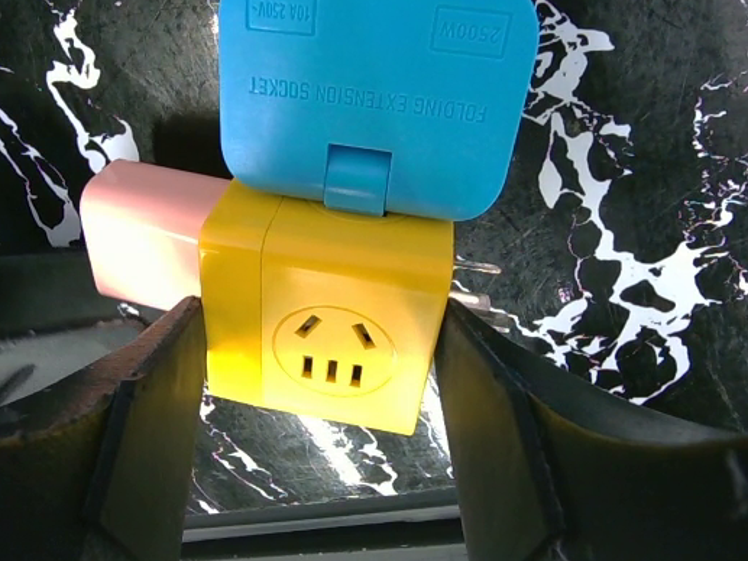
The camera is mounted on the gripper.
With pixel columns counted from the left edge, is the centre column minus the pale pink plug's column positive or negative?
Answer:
positive
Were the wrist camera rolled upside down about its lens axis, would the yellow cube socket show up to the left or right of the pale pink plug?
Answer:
left
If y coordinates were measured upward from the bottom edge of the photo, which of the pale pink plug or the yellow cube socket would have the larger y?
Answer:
the pale pink plug
